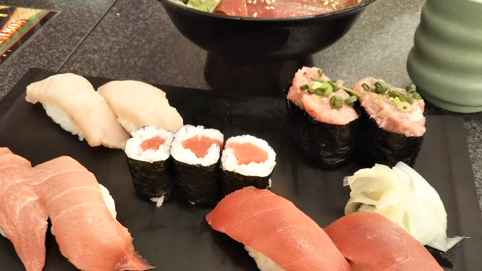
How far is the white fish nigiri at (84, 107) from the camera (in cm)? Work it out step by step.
Edges: (36, 82), (124, 148)
Physical span ≈ 7.1 cm
Span in pixels = √((124 - 36)² + (148 - 82)²) = 110 px
Focal length ≈ 470 px
Depth = focal length × physical span / span in pixels = 470 × 7.1 / 110 = 30.3 cm
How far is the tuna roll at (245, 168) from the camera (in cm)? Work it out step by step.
Edges: (232, 136), (232, 192)
Physical span ≈ 3.0 cm
Span in pixels = 192 - 136 = 56 px
Depth = focal length × physical span / span in pixels = 470 × 3.0 / 56 = 25.2 cm
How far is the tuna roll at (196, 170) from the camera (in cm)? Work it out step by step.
Edges: (197, 125), (194, 204)
Physical span ≈ 4.3 cm
Span in pixels = √((197 - 194)² + (204 - 125)²) = 79 px
Depth = focal length × physical span / span in pixels = 470 × 4.3 / 79 = 25.6 cm
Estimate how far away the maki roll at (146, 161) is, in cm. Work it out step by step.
Edges: (161, 128), (157, 207)
Physical span ≈ 4.3 cm
Span in pixels = √((161 - 157)² + (207 - 128)²) = 79 px
Depth = focal length × physical span / span in pixels = 470 × 4.3 / 79 = 25.6 cm
